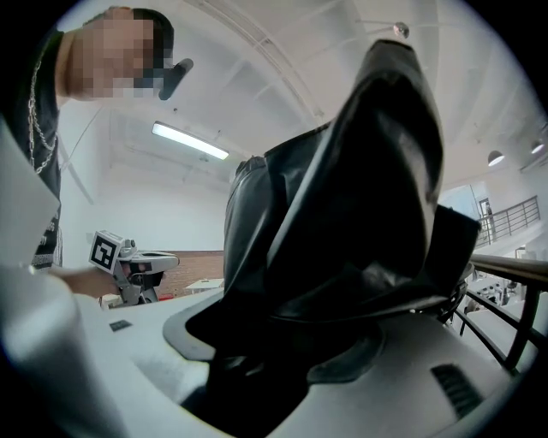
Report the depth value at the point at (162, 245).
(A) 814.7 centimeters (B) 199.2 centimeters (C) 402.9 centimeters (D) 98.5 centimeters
B
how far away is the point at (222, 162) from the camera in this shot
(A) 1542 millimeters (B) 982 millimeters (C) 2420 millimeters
C
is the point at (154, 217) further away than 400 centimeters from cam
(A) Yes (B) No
B
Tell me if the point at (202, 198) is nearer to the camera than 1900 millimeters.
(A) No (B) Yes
A
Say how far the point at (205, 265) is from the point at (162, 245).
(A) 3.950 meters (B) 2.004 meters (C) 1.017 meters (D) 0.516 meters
C
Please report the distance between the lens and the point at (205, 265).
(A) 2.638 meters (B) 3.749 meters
A
